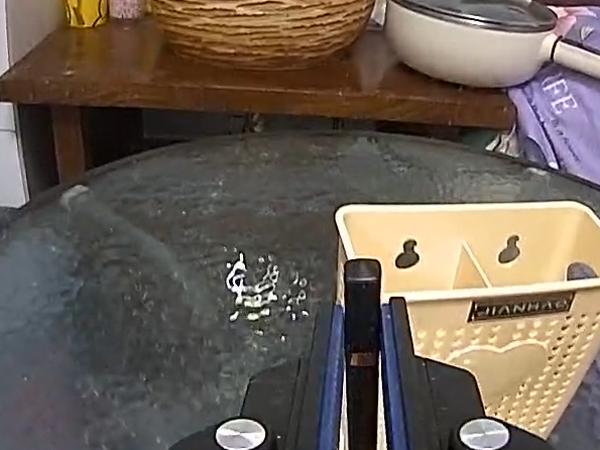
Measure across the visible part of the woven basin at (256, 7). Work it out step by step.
Real span ≈ 34.7 cm
Edges: (150, 1), (370, 14)
Span in pixels = √((370 − 150)² + (14 − 1)²) = 220 px
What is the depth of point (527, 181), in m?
0.713
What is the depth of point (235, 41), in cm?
88.5
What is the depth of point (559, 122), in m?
0.939
